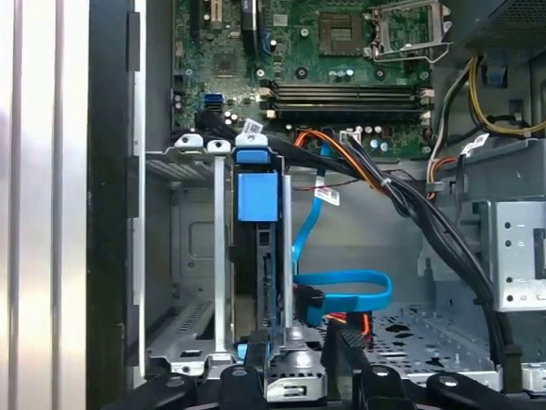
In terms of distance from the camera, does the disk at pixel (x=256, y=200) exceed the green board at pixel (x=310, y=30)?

Nope

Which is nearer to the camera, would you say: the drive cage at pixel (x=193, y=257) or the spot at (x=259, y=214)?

The spot at (x=259, y=214)

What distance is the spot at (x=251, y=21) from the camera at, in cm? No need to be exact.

28 cm

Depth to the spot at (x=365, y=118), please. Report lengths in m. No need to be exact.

0.33 m

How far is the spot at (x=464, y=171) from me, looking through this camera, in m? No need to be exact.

0.29 m

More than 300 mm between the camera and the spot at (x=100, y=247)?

Nope

